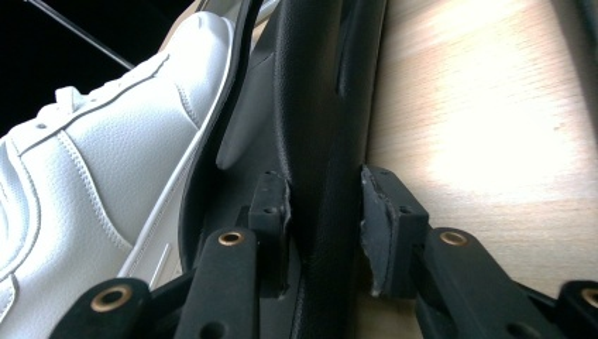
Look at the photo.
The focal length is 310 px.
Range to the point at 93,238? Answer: I'd say 15.5 cm.
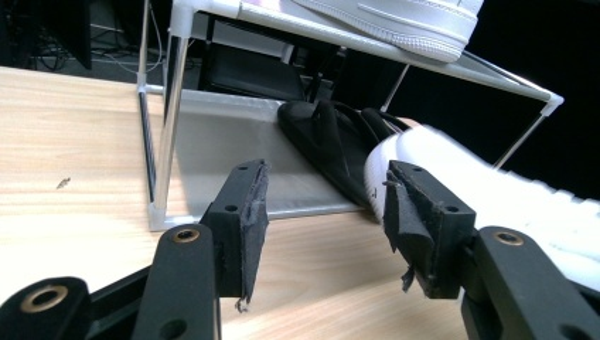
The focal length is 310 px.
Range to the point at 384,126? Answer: I'd say 46.3 cm.
